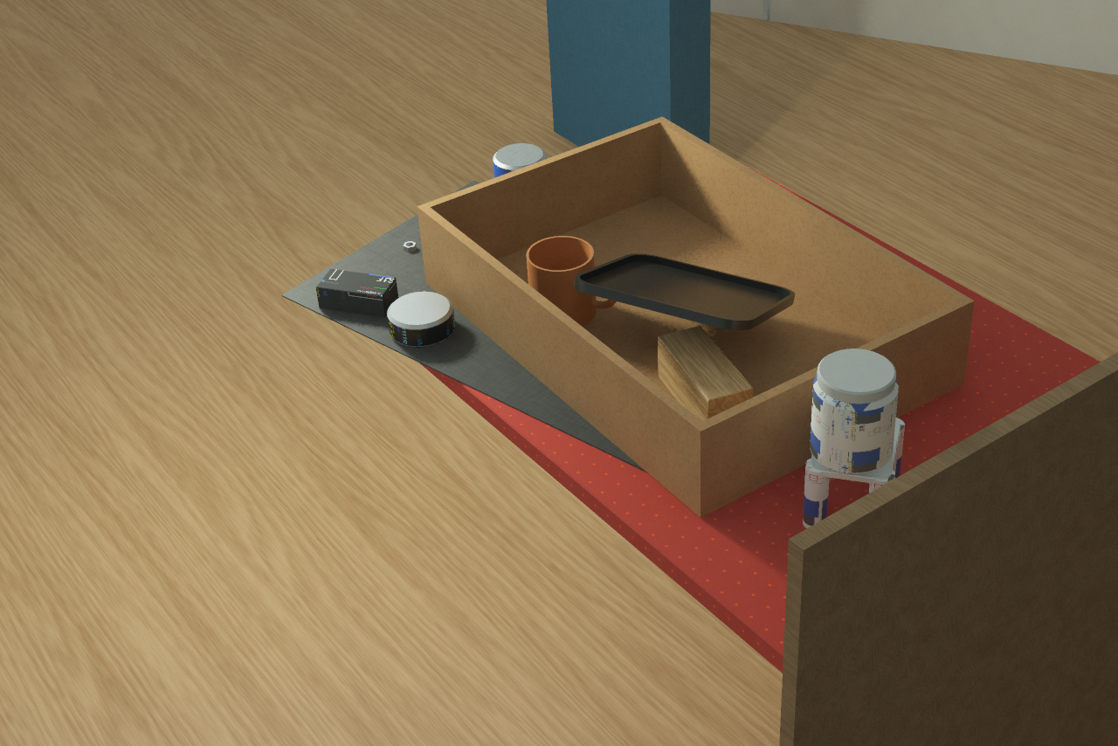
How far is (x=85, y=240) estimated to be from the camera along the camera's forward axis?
400.3 centimetres

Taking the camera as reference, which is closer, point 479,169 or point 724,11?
point 479,169

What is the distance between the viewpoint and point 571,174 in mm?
2207

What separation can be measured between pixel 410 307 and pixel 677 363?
0.377m

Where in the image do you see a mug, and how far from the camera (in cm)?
(560, 272), 200.5 cm

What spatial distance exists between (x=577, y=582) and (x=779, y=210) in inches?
41.30

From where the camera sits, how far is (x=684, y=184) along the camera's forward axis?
2.262m

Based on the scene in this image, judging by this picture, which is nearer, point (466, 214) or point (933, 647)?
point (933, 647)

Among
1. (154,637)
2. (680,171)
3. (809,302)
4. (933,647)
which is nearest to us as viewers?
(933,647)

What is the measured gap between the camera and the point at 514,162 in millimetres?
2203

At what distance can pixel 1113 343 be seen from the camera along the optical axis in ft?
11.259

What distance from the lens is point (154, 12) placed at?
5.150 meters

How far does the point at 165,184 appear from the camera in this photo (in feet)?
13.835

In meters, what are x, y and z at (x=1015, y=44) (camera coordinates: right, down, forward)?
(1.291, -0.928, 4.541)

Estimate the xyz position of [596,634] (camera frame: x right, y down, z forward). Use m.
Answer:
(0.065, 0.458, 2.811)

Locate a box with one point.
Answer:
(356, 293)

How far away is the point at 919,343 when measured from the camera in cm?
183.4

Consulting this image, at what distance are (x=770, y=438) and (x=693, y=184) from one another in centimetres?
58.8

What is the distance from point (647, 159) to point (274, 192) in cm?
207.3
